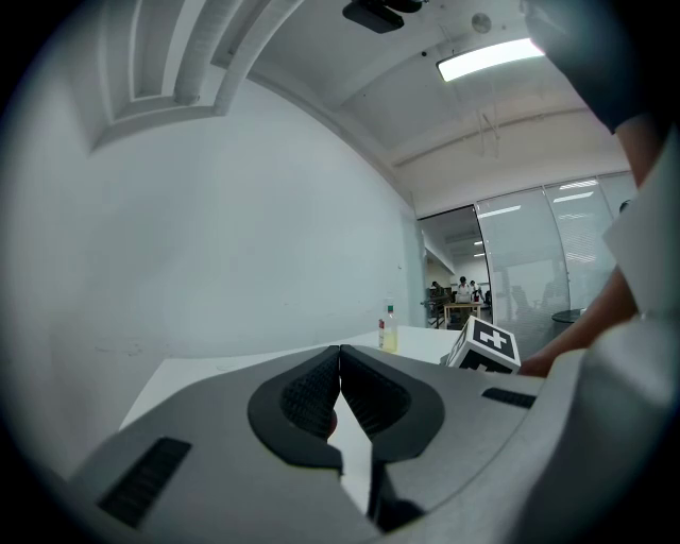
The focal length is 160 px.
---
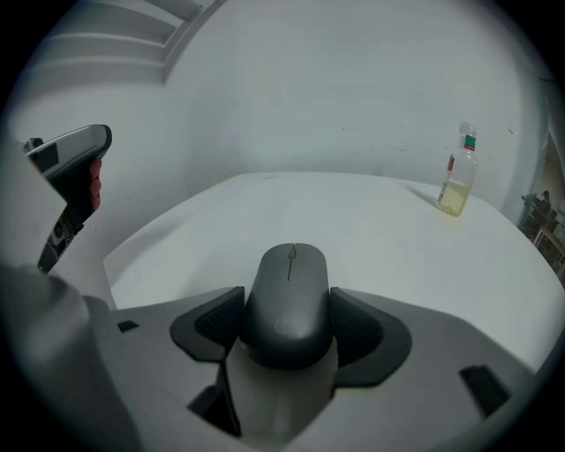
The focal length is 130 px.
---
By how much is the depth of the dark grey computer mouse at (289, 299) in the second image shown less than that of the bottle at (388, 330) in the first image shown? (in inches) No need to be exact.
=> 17
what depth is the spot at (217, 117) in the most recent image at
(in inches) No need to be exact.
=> 21
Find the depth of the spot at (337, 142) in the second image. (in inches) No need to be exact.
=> 19
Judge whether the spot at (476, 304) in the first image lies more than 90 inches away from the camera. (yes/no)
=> Yes.
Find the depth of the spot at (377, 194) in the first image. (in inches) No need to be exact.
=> 58
